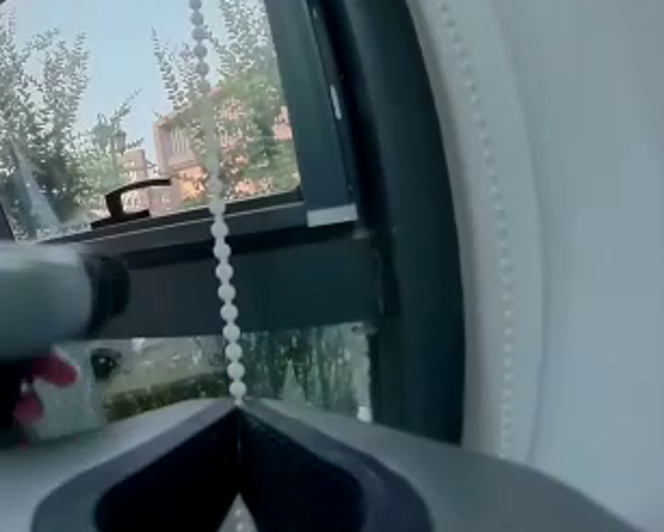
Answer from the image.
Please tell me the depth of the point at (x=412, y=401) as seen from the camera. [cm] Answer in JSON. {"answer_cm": 19.5}
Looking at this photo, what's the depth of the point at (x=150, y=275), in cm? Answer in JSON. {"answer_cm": 23.1}
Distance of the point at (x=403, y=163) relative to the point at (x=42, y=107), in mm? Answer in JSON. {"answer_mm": 585}
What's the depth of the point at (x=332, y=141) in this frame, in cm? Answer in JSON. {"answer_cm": 20.3}
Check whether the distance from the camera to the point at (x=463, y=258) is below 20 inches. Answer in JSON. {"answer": true}
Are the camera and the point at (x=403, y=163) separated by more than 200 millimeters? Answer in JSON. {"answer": false}
